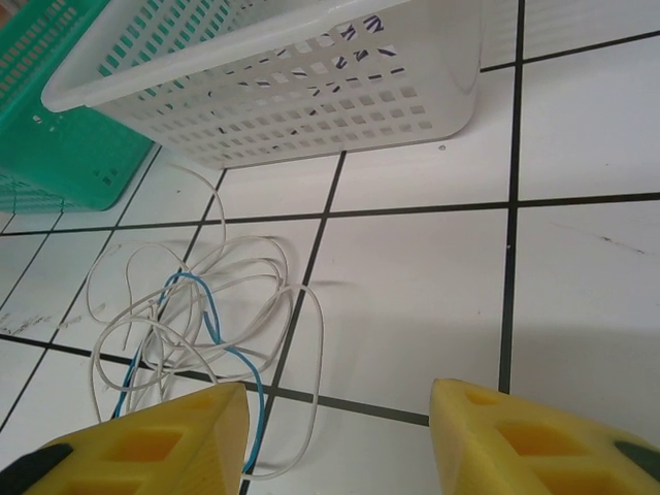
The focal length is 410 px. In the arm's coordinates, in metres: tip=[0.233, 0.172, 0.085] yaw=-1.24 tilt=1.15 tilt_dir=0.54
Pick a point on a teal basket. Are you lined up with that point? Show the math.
Teal basket: pixel (69, 160)
Spot straight below the gripper: (428, 457)
Error right in the image ~ -0.224 m
Error up in the image ~ 0.209 m
Image right, in the arm's axes = (cos(yaw), sin(yaw)) = (cos(-1.24), sin(-1.24)) = (0.325, -0.946)
Image up, in the arm's axes = (-sin(yaw), cos(yaw)) = (0.946, 0.325)
Move = error right * image right + error up * image up = -0.224 * (0.325, -0.946) + 0.209 * (0.946, 0.325) = (0.125, 0.280) m
Target = tip + move = (0.233, 0.172) + (0.125, 0.280) = (0.358, 0.452) m
Distance to move = sqrt(0.125**2 + 0.280**2) = 0.307 m
Lined up (within 0.02 m)? 0.307 >= 0.02, so no
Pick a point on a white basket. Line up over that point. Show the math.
White basket: pixel (237, 83)
Spot straight below the gripper: (428, 457)
Error right in the image ~ -0.045 m
Error up in the image ~ 0.150 m
Image right, in the arm's axes = (cos(yaw), sin(yaw)) = (cos(-1.24), sin(-1.24)) = (0.325, -0.946)
Image up, in the arm's axes = (-sin(yaw), cos(yaw)) = (0.946, 0.325)
Move = error right * image right + error up * image up = -0.045 * (0.325, -0.946) + 0.150 * (0.946, 0.325) = (0.127, 0.091) m
Target = tip + move = (0.233, 0.172) + (0.127, 0.091) = (0.360, 0.263) m
Distance to move = sqrt(0.127**2 + 0.091**2) = 0.156 m
Lined up already (within 0.02 m)? 0.156 >= 0.02, so no
